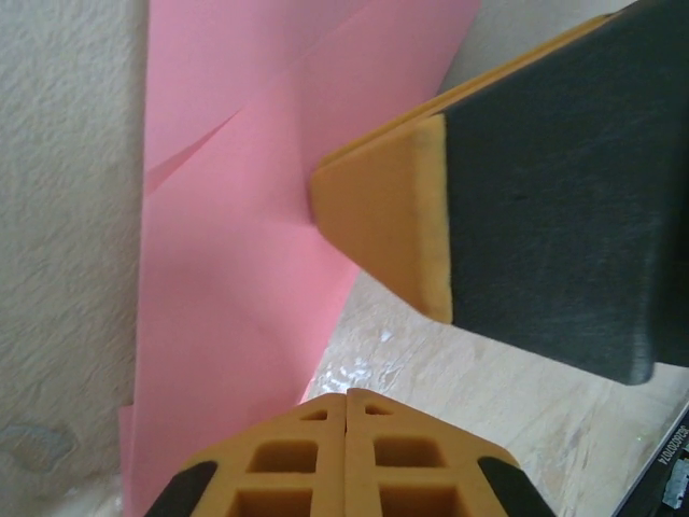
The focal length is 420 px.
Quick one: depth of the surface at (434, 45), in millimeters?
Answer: Roughly 110 millimeters.
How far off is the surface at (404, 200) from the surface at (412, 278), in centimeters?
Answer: About 1.4 centimeters apart.
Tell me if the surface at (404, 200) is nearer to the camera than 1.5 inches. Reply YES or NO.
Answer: NO
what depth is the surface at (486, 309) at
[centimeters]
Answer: 6.8 centimeters or so.
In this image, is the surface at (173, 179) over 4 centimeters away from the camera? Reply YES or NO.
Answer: YES
